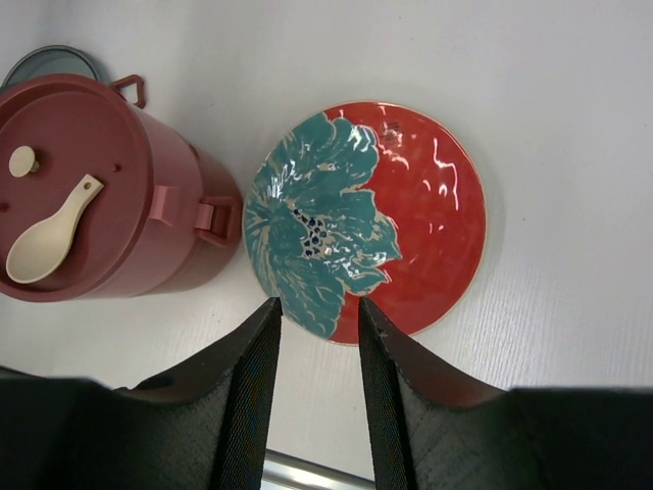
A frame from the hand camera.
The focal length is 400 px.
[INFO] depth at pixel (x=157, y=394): 64 mm.
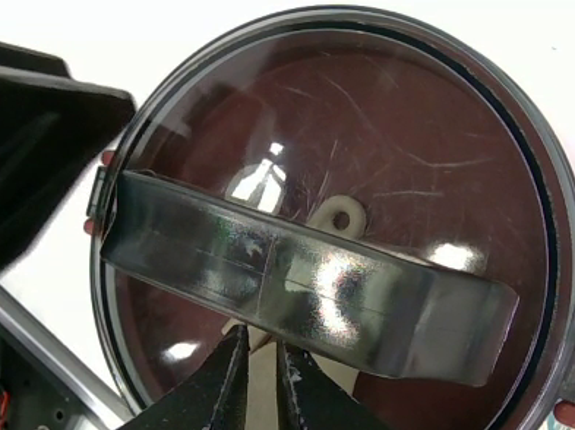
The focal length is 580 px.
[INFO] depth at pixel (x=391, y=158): 164 mm.
